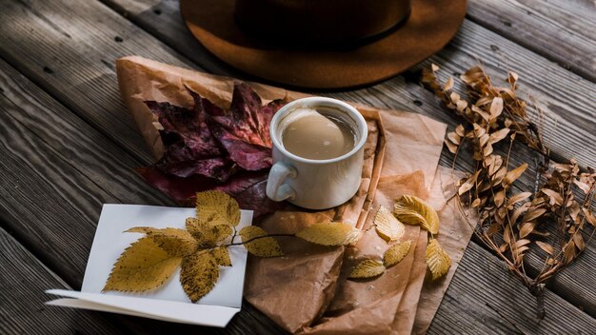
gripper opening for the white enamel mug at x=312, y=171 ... 82 millimetres
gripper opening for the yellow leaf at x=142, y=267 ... 39 millimetres
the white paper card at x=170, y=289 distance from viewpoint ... 788 millimetres
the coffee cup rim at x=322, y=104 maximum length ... 84 millimetres
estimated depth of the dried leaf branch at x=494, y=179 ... 873 millimetres
